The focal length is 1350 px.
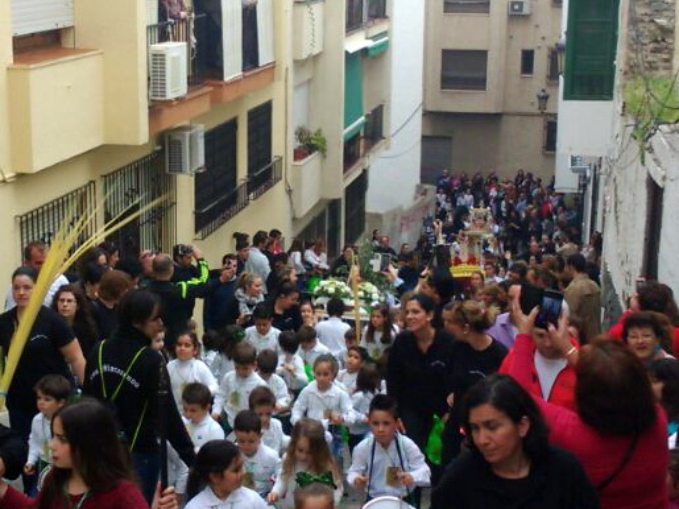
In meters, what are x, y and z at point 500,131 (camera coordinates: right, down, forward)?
(5.53, -4.24, 46.37)

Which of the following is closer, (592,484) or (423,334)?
(592,484)

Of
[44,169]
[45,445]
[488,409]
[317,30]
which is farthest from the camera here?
[317,30]

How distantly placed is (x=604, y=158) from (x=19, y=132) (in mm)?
12551

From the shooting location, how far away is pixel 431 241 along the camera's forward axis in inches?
1233

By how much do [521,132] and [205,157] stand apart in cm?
2805

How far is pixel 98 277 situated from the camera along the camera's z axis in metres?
10.2

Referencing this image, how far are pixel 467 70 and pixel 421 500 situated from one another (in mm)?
38197

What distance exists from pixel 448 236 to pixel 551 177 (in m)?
13.8

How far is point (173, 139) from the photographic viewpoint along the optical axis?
17.5m

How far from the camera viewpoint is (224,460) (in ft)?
21.1

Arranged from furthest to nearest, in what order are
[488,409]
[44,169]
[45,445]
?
[44,169]
[45,445]
[488,409]

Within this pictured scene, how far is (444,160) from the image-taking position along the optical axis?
47.0 m

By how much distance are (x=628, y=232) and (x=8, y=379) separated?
1398 centimetres

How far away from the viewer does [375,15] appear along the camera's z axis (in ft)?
109

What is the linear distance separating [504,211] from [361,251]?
19967mm

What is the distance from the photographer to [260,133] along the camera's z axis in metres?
23.3

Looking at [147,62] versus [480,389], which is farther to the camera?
[147,62]

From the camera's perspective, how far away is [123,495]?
4.82 meters

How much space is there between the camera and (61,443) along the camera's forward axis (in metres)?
4.81

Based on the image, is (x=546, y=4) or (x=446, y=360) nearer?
(x=446, y=360)

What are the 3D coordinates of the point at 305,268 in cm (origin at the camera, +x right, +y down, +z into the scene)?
(-53, 21, 2062)

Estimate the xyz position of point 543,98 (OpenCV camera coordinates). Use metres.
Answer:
(6.50, -4.97, 42.96)
